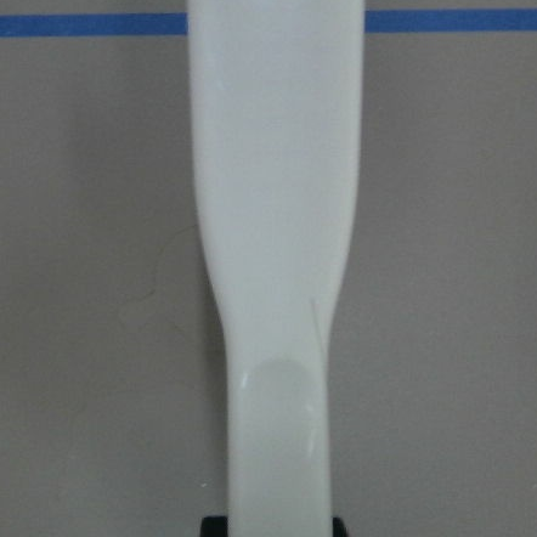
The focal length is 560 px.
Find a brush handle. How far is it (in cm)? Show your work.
Location: (276, 20)
Endpoints: (203, 245), (348, 245)
Span in pixels = 348 − 203 = 145 px
Physical span ≈ 3.6 cm
Depth = focal length × physical span / span in pixels = 560 × 3.6 / 145 = 13.9 cm
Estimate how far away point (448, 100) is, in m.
0.268
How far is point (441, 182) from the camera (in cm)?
27.3
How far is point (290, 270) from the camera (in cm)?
13.3
